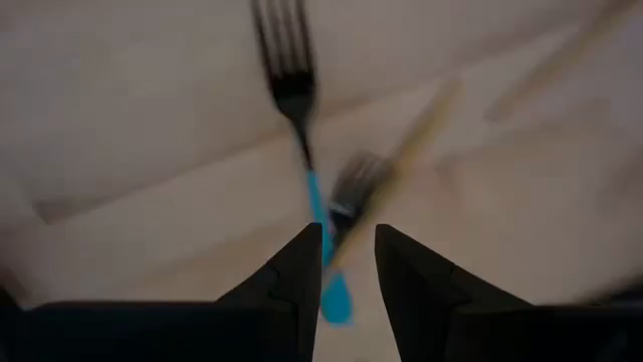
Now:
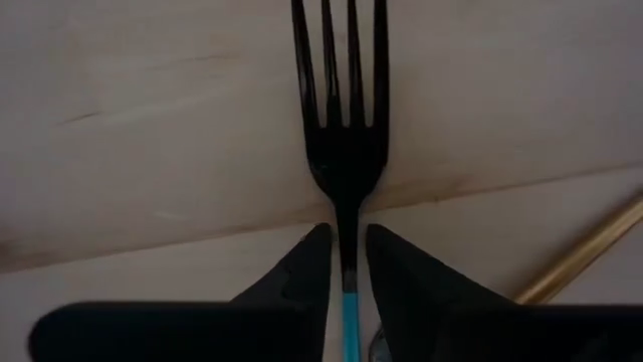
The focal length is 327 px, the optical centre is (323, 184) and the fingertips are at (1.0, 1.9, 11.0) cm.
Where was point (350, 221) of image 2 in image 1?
[301, 127]
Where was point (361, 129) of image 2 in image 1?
[301, 75]
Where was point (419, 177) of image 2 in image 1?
[337, 96]
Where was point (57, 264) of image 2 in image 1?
[97, 209]
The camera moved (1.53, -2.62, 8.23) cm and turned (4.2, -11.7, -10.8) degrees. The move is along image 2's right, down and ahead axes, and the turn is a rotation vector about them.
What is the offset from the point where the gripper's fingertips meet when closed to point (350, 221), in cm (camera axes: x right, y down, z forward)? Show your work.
In image 1: (301, 127)
Lens distortion: small
Corrected for the turn = (301, 127) rotated by (-4.2, 11.7, 10.8) degrees = (376, 154)
Shift in y = 154 - 221 = -67 px
Pixels from centre = 154 - 184 = -30 px
Depth = (focal length * move down - pixels from centre * move ahead) / shift = (327 * (-2.62) - (-30) * 8.23) / (-67) = (-856.74 - (-246.9)) / (-67) = -609.84 / (-67) = 9.1 cm
Right of the camera = (x - centre x) * depth / focal length = (350 - 323) * 9.1 / 327 = 0.8 cm
Down from the camera = (y - centre y) * depth / focal length = (221 - 184) * 9.1 / 327 = 1.0 cm
Offset = (right, down, depth) - fingertips = (0.8, 1.0, 9.1) - (1.0, 1.9, 11.0) = (-0.2, -0.9, -1.9) cm
Would closing now pinch that exact spot? maybe
